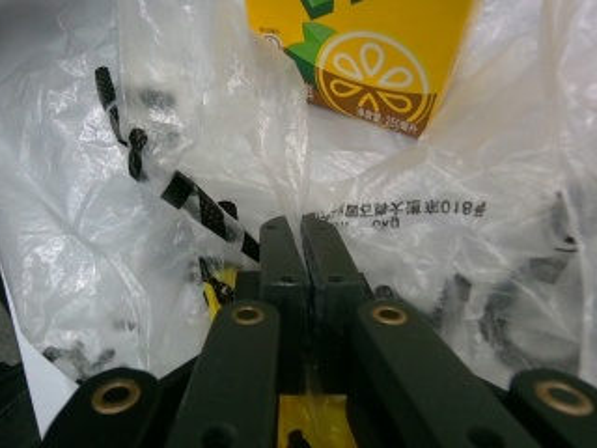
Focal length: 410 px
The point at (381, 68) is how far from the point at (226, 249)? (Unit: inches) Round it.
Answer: 3
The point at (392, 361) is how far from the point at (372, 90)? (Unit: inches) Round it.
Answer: 4
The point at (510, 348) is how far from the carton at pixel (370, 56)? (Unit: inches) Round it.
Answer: 3
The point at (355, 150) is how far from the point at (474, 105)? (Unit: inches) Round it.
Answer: 2
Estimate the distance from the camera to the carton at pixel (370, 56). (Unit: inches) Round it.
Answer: 5
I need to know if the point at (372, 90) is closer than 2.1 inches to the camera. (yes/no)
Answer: No
